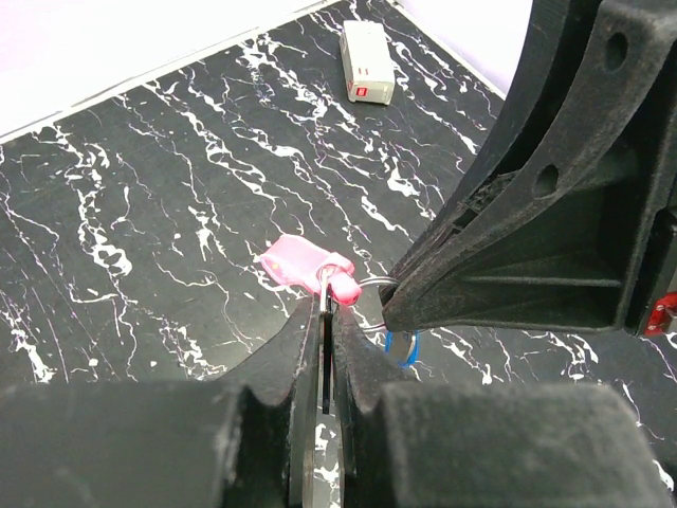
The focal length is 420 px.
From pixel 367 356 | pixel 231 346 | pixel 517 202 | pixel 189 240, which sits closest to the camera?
pixel 367 356

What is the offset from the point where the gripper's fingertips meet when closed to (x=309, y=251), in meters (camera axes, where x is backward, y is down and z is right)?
(-0.031, -0.021, -0.008)

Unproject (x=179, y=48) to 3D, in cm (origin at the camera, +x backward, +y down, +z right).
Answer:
(-51.7, -26.2, -19.1)

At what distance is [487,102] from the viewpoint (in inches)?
22.84

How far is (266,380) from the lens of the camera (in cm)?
7.8

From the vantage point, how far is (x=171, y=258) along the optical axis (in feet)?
1.321

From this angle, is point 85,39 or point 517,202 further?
point 85,39

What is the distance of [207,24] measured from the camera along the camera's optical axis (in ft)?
1.729

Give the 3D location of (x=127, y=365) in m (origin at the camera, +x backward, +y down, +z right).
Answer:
(-0.354, 0.094, -0.175)

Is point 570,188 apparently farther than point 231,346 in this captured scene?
No

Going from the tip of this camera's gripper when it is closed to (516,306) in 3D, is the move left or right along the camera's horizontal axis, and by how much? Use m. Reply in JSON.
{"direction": "right", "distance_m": 0.070}

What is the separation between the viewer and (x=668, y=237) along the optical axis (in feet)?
0.357

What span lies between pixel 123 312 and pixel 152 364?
0.184 ft

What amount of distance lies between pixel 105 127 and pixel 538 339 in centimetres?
52.2

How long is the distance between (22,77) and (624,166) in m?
0.529

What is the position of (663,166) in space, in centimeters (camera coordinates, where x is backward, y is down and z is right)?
(-9.8, -2.1, 7.9)

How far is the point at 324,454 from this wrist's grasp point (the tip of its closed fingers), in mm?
251

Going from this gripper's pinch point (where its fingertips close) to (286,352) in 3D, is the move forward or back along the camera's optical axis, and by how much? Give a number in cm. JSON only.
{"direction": "back", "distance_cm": 5.5}

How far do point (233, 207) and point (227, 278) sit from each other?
8.1 centimetres

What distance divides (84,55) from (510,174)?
19.46 inches

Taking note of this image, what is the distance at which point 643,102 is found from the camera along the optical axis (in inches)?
3.76

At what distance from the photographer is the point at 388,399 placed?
0.126 ft

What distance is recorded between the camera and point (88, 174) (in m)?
0.426

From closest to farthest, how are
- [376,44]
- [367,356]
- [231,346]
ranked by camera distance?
[367,356], [231,346], [376,44]

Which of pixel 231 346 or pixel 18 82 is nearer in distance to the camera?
pixel 231 346

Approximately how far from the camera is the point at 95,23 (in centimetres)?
43.4

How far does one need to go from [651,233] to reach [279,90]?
1.580ft
